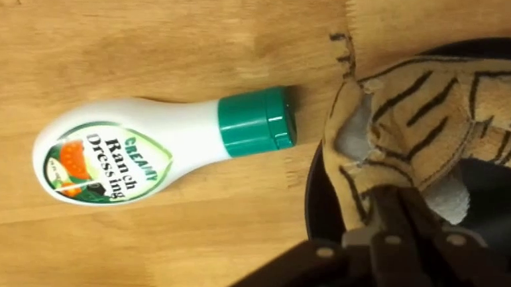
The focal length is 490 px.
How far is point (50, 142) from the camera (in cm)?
26.7
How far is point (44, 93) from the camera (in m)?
0.299
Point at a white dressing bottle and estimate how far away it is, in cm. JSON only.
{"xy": [119, 146], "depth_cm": 26.6}
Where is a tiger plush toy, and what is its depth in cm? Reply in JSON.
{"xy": [443, 110], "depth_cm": 18.2}
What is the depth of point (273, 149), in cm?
27.1
